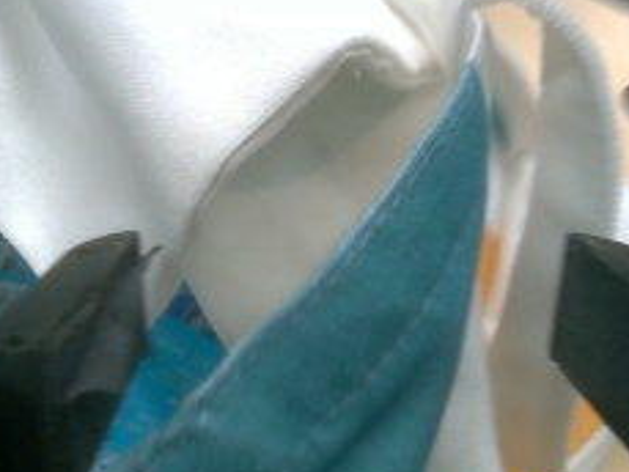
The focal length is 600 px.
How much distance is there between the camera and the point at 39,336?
66mm

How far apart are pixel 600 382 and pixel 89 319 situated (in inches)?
2.78

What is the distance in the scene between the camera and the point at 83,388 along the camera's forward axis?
0.233 feet

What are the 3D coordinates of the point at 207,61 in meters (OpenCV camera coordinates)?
(-0.019, -0.030, 0.103)

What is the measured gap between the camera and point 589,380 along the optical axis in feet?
0.292

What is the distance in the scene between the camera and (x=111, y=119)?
11.5 cm

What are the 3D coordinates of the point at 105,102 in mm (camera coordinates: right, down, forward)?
(-41, -26, 114)

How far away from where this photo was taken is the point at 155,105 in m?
0.101

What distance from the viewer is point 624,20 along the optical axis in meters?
0.434

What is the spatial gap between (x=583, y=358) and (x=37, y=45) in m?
0.119

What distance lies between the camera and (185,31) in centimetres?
10.5

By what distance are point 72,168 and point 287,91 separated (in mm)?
57

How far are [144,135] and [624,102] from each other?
1.204 ft

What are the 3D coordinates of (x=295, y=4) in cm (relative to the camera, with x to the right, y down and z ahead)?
(-0.4, -4.4, 11.2)

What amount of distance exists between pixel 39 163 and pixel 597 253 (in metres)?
0.113

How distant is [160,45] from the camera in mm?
104

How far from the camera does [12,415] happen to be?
64 mm
